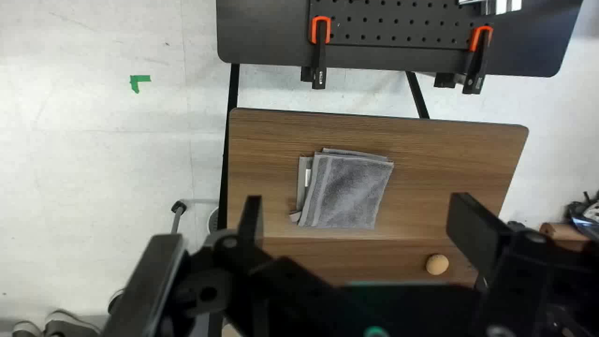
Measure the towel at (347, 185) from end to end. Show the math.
Actual size ~ 17.2 cm
Opposite edges: (337, 227), (356, 152)
Apparent size = sqrt((356 - 337)**2 + (227 - 152)**2) = 77 px
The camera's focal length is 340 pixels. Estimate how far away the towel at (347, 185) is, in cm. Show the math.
Depth = focal length * actual size / apparent size = 340 * 17.2 / 77 = 75.9 cm
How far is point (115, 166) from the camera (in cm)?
139.5
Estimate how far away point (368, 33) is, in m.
0.58
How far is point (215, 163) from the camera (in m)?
1.44
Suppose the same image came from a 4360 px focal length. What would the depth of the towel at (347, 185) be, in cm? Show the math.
Depth = focal length * actual size / apparent size = 4360 * 17.2 / 77 = 973.9 cm
